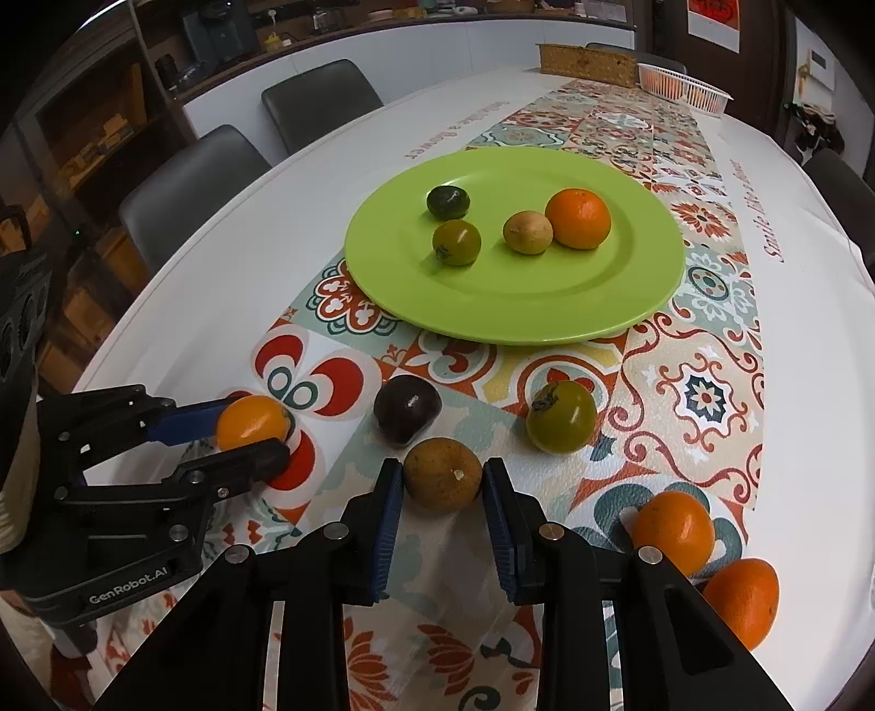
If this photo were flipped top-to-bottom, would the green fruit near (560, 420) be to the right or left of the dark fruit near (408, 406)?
right
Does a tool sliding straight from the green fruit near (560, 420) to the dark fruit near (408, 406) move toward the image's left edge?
yes
